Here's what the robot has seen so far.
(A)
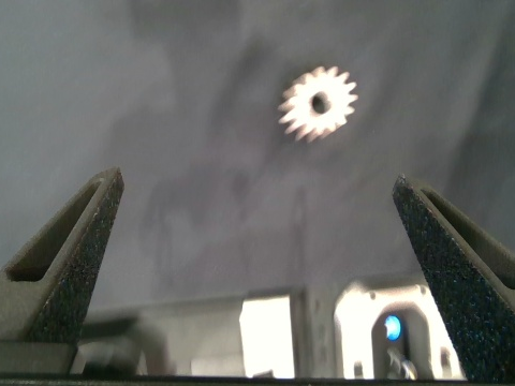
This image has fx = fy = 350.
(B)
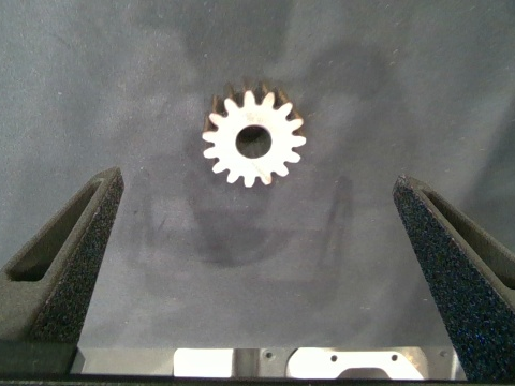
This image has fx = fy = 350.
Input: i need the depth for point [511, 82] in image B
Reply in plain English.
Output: 0.167 metres or so.
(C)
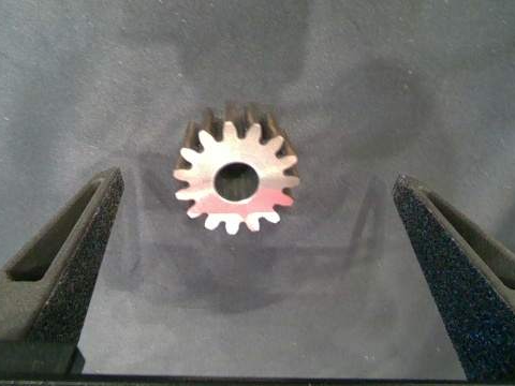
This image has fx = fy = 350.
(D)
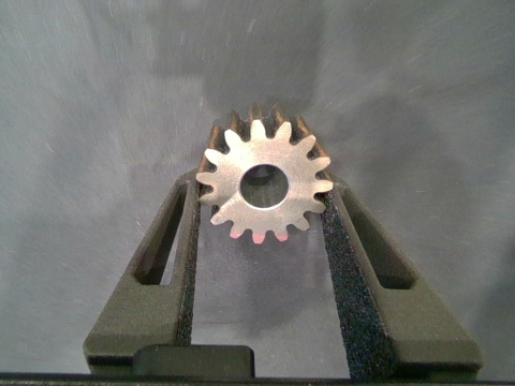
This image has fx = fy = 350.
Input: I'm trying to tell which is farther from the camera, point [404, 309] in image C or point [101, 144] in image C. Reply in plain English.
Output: I think point [404, 309] in image C.
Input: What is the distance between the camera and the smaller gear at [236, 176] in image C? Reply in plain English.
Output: Depth: 0.124 metres.
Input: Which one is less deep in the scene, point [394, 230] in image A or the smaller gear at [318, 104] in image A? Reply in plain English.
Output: Closer: the smaller gear at [318, 104] in image A
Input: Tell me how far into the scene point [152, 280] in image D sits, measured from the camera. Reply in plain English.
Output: Its depth is about 0.082 metres.
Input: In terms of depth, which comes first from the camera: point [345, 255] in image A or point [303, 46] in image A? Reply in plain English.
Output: point [303, 46] in image A
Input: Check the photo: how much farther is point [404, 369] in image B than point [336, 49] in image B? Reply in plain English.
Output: by 0.190 metres
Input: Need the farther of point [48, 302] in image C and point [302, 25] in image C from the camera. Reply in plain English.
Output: Point [302, 25] in image C, I'd say.
